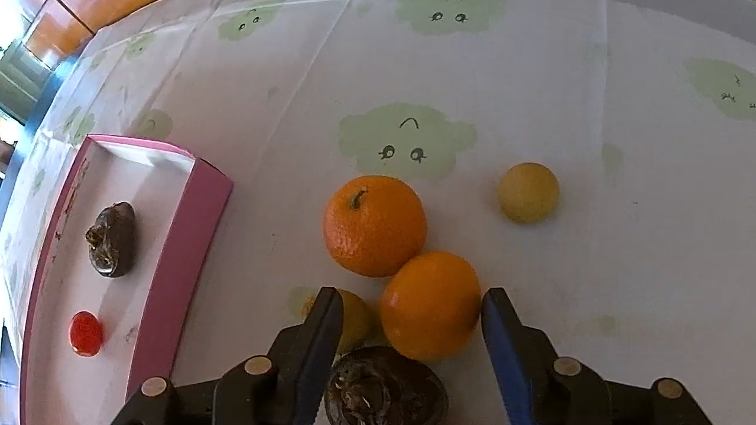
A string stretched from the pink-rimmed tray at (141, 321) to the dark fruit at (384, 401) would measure 5 inches.
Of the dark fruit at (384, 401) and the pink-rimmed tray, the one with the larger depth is the pink-rimmed tray.
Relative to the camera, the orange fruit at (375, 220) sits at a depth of 5 inches.
